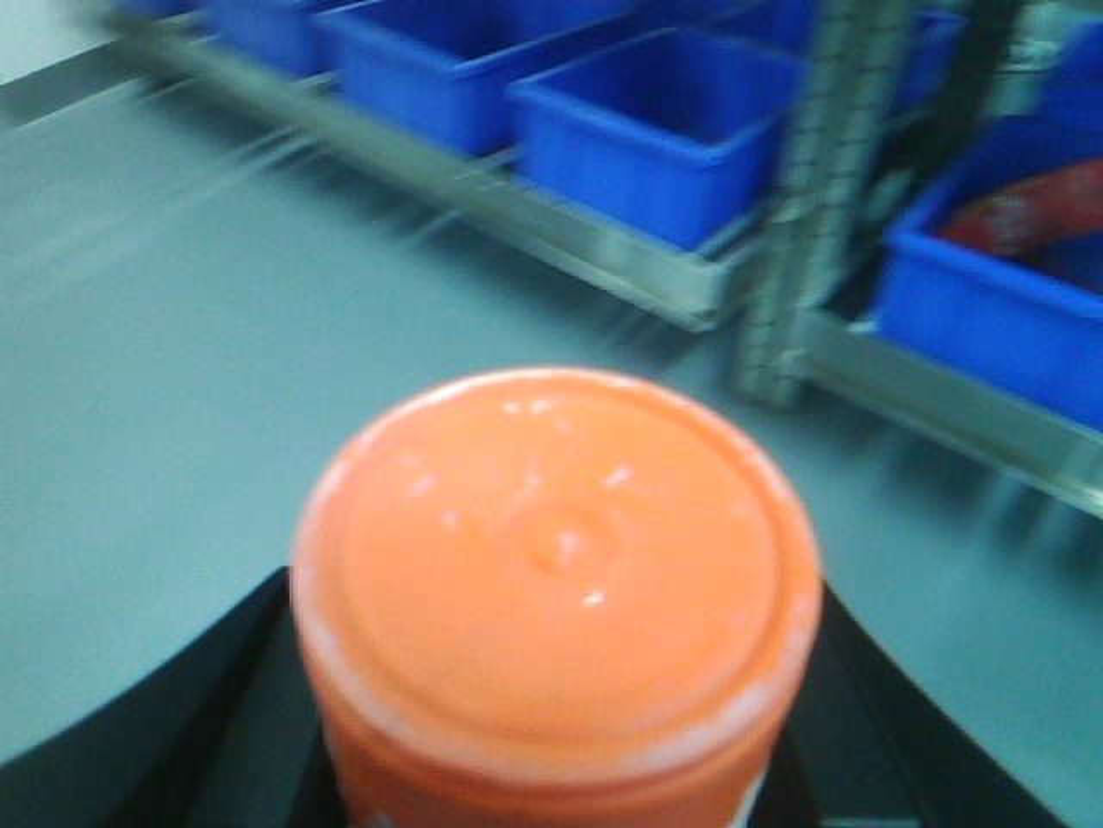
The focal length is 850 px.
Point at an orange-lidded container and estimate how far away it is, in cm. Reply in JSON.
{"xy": [555, 552], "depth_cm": 8.9}
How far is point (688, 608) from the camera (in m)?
0.085
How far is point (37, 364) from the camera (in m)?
1.600
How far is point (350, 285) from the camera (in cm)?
172.4
